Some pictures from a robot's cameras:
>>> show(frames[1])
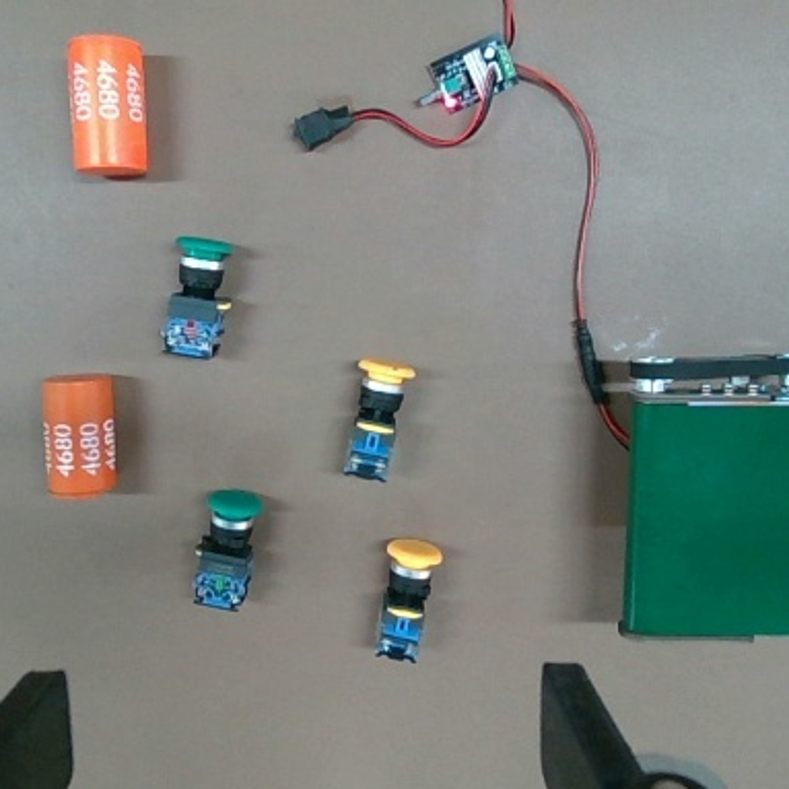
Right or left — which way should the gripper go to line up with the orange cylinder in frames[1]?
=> left
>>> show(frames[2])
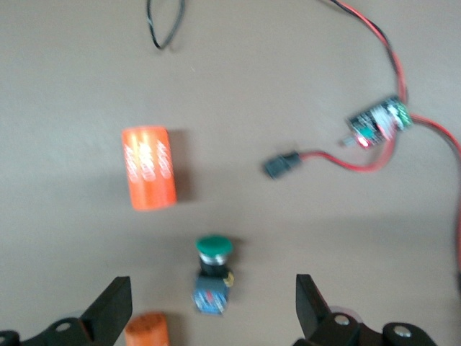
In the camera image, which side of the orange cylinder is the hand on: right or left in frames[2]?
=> right
